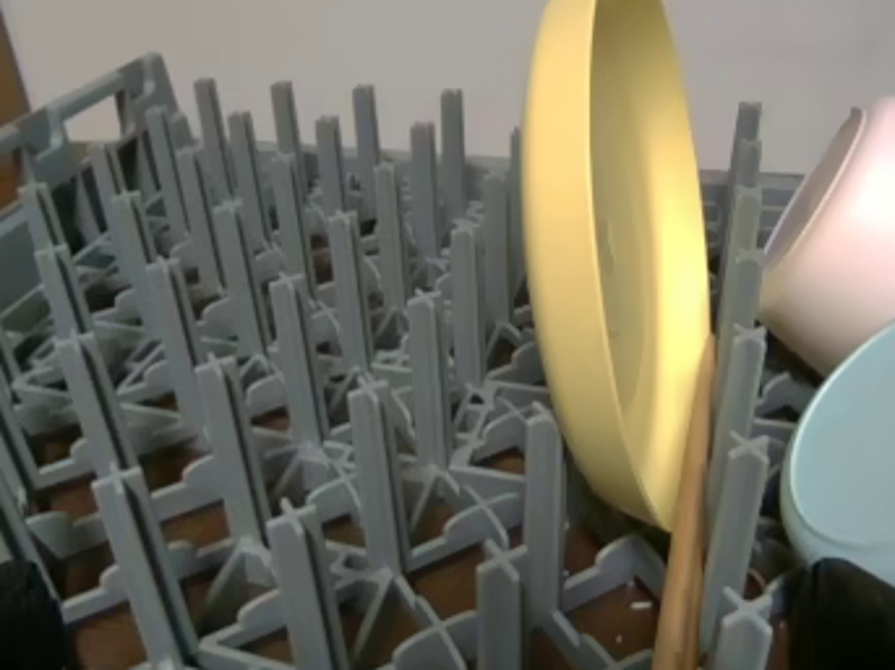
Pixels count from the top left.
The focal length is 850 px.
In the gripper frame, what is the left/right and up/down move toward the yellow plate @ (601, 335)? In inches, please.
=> 1.8 inches to the right / 1.0 inches down
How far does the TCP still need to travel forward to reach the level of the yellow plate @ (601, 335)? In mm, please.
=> 111 millimeters
